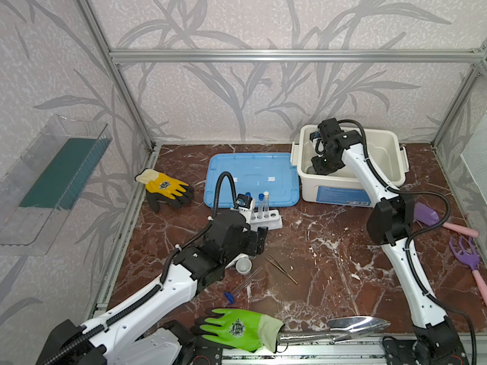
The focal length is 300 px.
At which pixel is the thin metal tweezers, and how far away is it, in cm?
(278, 265), 90.3 cm
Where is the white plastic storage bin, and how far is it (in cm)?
(390, 158), 104.0 cm
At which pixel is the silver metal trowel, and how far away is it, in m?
(339, 329), 0.800 m
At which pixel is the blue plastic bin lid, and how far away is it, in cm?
(277, 174), 113.5 cm
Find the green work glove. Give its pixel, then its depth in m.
(251, 331), 0.786 m
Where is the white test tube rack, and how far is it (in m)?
(271, 219), 0.973 m
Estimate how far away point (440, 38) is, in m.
0.958
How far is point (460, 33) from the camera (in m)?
0.944
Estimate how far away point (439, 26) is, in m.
0.930
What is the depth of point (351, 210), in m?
1.045
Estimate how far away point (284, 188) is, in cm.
109.4
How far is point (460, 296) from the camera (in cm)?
85.9
